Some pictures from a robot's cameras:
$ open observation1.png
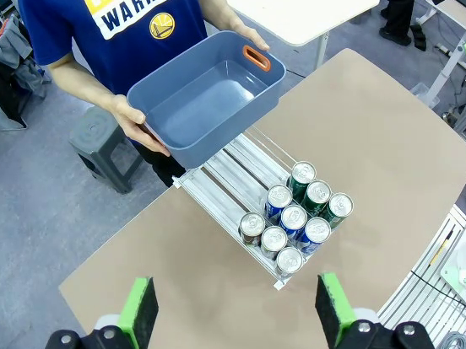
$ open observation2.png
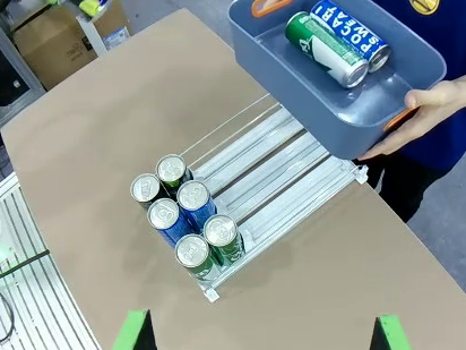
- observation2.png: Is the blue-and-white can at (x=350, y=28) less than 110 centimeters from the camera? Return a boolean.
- True
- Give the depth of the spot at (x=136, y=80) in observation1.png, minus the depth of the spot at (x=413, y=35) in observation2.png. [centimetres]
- 19.2 centimeters.
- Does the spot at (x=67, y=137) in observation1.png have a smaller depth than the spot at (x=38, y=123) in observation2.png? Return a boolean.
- False
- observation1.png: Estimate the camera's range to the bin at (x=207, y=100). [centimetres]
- 64.9 centimeters.
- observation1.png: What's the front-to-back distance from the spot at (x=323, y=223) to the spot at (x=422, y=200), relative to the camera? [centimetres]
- 14.3 centimeters.
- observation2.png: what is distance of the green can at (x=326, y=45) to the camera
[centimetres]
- 55.0 centimeters.
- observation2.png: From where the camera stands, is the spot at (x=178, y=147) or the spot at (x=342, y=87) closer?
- The spot at (x=342, y=87).
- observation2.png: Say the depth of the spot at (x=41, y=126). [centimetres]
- 93.6 centimeters.
